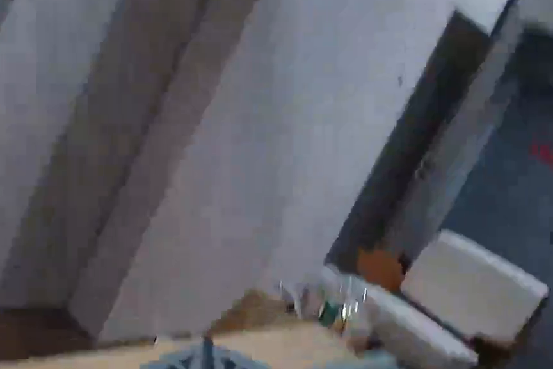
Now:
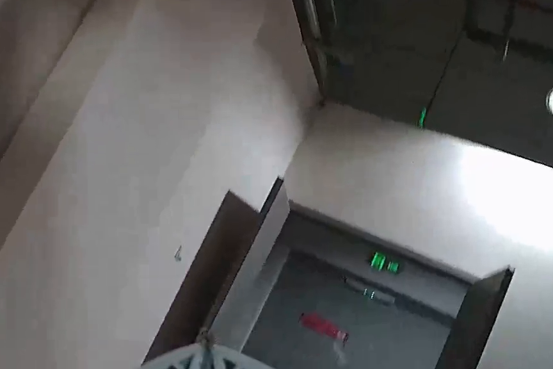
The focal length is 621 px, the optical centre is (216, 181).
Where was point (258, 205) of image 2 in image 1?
[488, 25]
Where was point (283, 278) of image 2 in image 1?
[515, 106]
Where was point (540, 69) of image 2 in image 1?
out of view
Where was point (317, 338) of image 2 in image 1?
[548, 173]
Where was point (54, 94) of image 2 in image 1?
out of view
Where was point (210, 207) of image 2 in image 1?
[435, 28]
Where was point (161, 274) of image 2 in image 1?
[382, 100]
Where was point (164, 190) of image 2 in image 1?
[386, 7]
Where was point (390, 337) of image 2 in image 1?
out of view
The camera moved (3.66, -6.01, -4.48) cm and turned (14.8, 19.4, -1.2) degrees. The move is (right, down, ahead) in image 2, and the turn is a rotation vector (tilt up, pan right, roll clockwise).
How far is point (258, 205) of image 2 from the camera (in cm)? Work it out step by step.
In image 1: (488, 25)
Lens distortion: too large to triangulate
Estimated depth ≈ 444.1 cm
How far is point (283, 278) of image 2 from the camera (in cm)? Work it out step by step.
In image 1: (515, 106)
Lens distortion: too large to triangulate
Estimated depth ≈ 646.7 cm
